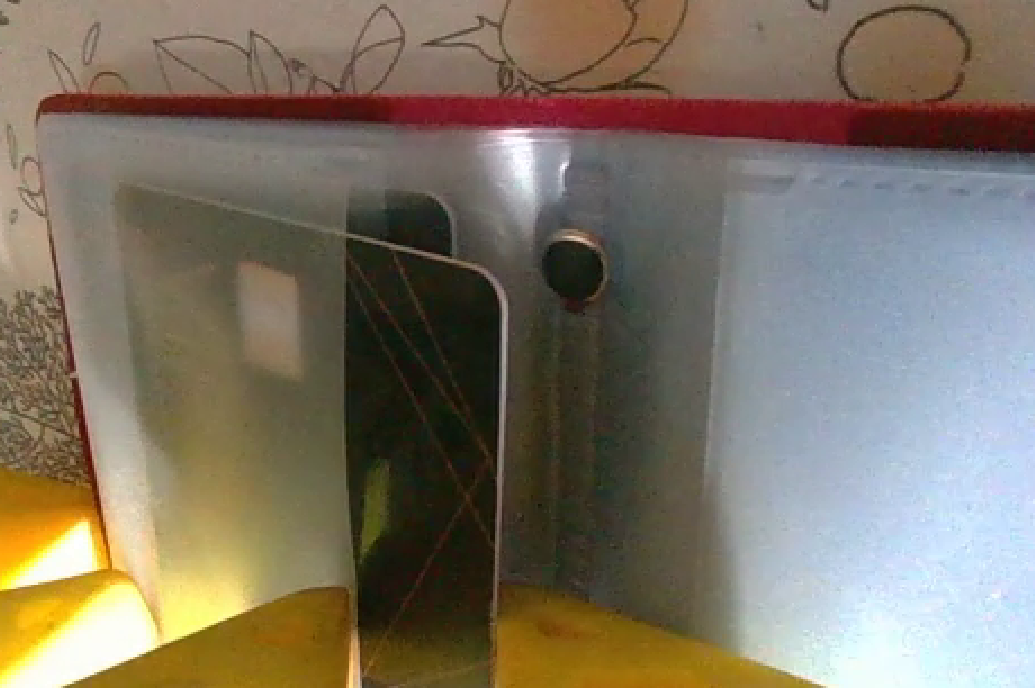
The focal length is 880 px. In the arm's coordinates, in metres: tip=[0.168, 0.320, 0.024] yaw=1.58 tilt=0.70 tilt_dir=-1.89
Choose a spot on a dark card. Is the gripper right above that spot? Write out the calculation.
Dark card: pixel (426, 430)
Spot straight below the gripper: (416, 630)
Offset right in the image ≈ 0.004 m
Offset up in the image ≈ 0.026 m
Image right, in the arm's axes = (cos(yaw), sin(yaw)) = (cos(1.58), sin(1.58)) = (-0.009, 1.000)
Image up, in the arm's axes = (-sin(yaw), cos(yaw)) = (-1.000, -0.009)
Move = offset right × image right + offset up × image up = 0.004 × (-0.009, 1.000) + 0.026 × (-1.000, -0.009) = (-0.026, 0.004) m
Goal = tip + move = (0.168, 0.320) + (-0.026, 0.004) = (0.142, 0.324) m
Length of the move = √((-0.026)² + 0.004²) = 0.026 m
Lined up (within 0.02 m)? 0.026 ≥ 0.02, so no
